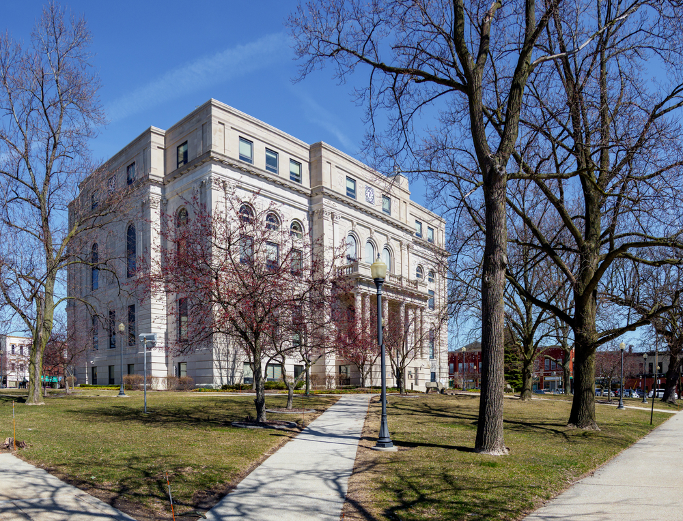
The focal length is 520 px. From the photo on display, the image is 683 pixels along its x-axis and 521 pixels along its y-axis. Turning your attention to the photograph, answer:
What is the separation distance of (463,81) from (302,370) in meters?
11.7

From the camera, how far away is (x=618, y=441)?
1507 centimetres

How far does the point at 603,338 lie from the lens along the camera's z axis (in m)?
16.8

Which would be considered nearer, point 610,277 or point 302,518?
point 302,518

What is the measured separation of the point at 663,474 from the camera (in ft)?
33.7

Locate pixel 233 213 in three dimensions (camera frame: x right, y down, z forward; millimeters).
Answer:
(-7380, -3236, 35469)

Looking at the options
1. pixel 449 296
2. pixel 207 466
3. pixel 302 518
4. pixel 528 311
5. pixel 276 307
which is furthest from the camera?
pixel 528 311

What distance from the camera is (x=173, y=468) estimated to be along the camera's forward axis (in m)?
9.07

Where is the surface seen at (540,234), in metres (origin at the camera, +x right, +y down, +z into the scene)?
(6.77, -0.87, 17.69)

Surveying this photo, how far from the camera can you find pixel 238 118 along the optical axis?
42.5m

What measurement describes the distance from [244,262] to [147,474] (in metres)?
8.54

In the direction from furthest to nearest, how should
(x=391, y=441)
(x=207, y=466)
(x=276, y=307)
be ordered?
1. (x=276, y=307)
2. (x=391, y=441)
3. (x=207, y=466)

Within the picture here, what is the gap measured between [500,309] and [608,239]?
7.33 m

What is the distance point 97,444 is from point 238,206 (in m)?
14.2

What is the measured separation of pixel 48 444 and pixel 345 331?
1903cm

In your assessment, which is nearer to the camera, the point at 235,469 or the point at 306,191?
the point at 235,469

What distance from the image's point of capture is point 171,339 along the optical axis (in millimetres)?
41031

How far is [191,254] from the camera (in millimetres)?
15445

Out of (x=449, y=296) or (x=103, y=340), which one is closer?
(x=449, y=296)

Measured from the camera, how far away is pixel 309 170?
161 ft

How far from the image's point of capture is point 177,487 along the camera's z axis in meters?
8.16

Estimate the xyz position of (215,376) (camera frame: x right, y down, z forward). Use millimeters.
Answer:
(-9219, 8520, 38062)

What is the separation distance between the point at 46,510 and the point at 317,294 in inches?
440
